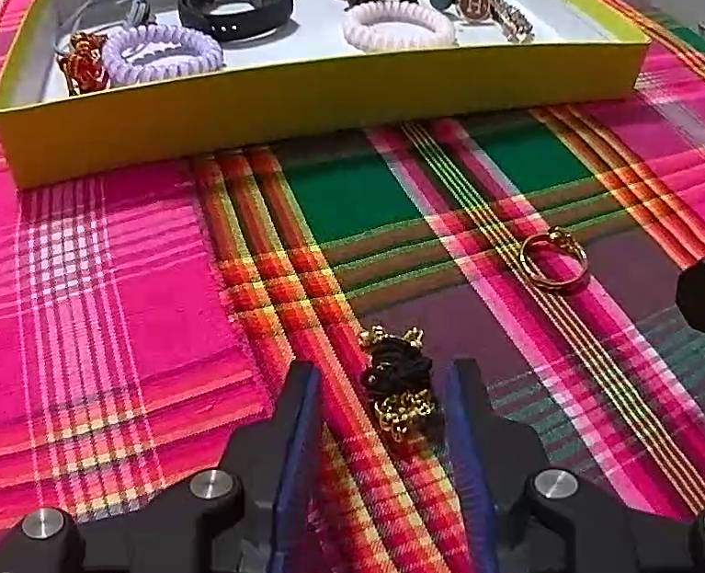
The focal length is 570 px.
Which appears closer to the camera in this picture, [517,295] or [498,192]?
[517,295]

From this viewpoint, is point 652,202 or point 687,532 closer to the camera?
point 687,532

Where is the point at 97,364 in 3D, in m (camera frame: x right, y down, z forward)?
(-0.069, 0.022, 0.142)

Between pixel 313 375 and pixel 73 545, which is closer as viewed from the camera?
pixel 73 545

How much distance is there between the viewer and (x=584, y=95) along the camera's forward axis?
0.768ft

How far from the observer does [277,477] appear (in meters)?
0.09

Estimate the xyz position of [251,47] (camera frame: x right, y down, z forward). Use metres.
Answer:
(-0.049, -0.111, 0.246)

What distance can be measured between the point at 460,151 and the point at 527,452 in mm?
144

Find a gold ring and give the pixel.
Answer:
(554, 258)

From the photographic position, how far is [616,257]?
178mm

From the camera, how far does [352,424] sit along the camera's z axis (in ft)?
0.45

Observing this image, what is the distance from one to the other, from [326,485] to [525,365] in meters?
0.06

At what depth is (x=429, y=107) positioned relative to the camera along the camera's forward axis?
0.21 m

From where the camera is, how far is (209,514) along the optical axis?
0.08 m

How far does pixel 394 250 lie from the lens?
0.573 feet

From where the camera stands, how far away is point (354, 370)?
0.15 meters

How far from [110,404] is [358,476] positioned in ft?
0.21

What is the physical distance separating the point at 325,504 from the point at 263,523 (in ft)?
0.16

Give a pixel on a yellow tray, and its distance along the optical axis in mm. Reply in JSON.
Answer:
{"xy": [304, 116], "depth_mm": 198}
